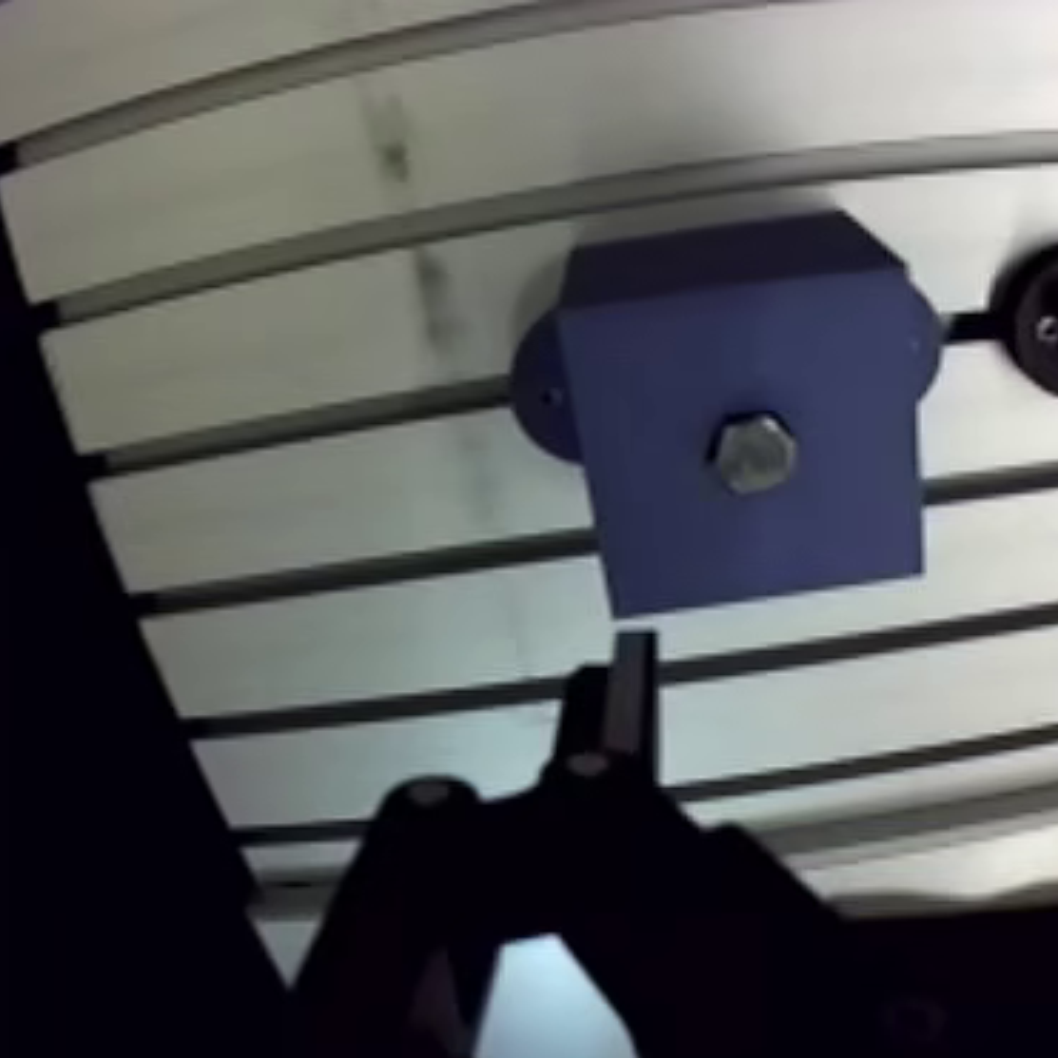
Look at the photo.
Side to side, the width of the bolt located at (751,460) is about 1.9 cm.
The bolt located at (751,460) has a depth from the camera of 23.7 cm.
